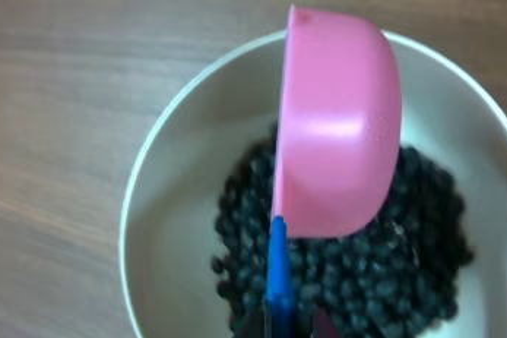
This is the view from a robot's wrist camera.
### How much does the pink scoop measure along its longest side?
About 63 mm.

### Estimate how far from the lens the pink scoop is.
About 126 mm.

### Estimate the pink scoop's real width, not how big it looks in the image.
About 34 mm.

